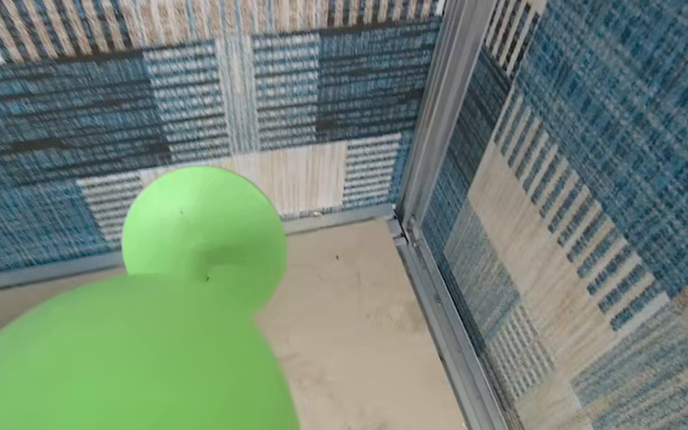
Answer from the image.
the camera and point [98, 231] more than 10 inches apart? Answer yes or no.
yes

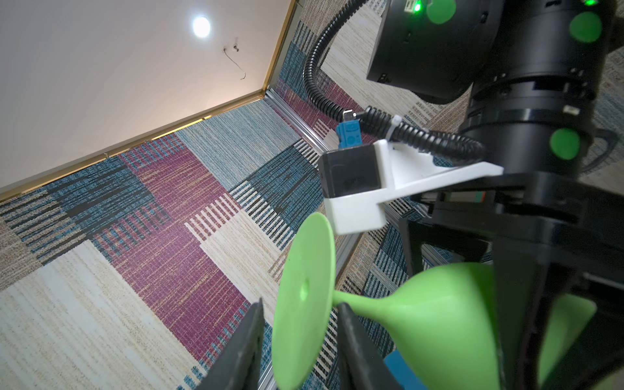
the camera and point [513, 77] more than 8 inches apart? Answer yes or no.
no

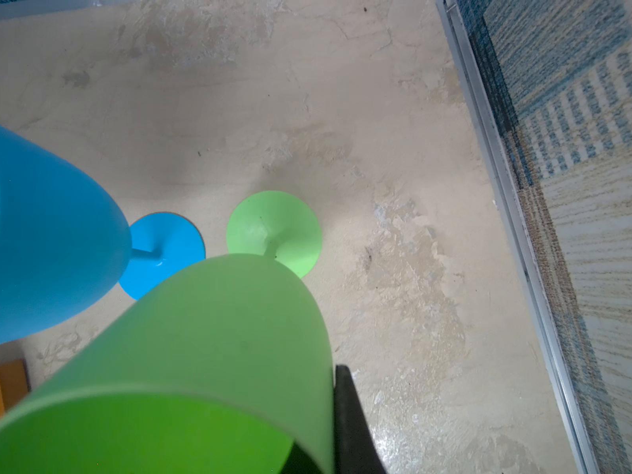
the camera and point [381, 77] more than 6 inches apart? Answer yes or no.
yes

